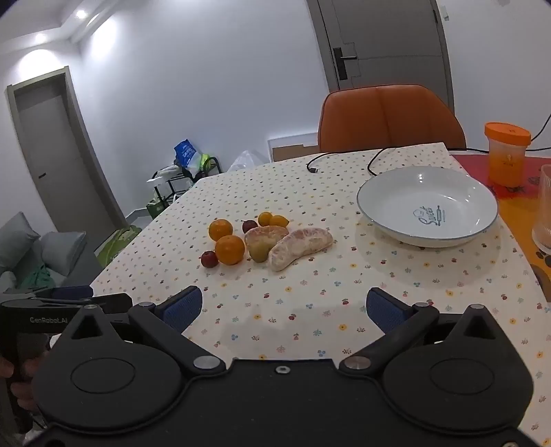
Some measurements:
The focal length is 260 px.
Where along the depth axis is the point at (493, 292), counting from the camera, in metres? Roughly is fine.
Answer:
I'd estimate 0.20 m.
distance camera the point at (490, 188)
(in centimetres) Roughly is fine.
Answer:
Roughly 35 cm from the viewpoint.
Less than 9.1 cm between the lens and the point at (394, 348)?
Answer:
Yes.
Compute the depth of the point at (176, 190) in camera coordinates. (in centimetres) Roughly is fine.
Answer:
The depth is 230 cm.
